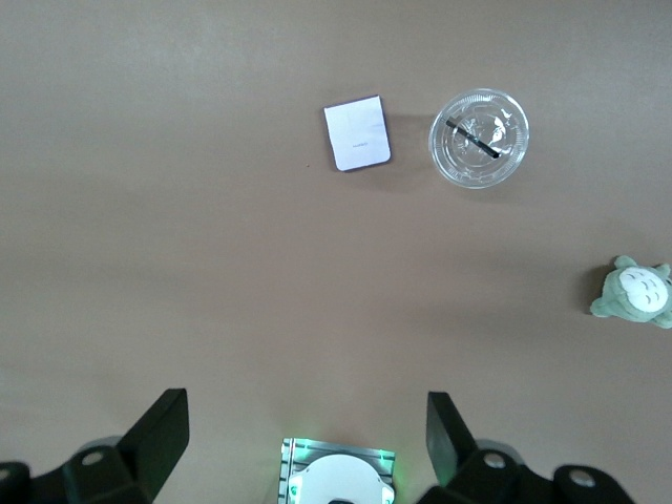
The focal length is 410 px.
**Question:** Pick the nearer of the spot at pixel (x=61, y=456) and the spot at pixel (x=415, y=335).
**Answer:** The spot at pixel (x=415, y=335).

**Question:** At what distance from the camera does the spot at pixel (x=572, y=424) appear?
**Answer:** 66.5 cm.

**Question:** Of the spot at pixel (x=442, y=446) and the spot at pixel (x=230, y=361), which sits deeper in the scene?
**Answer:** The spot at pixel (x=230, y=361).

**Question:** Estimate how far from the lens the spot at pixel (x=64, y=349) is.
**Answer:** 68.1 cm.

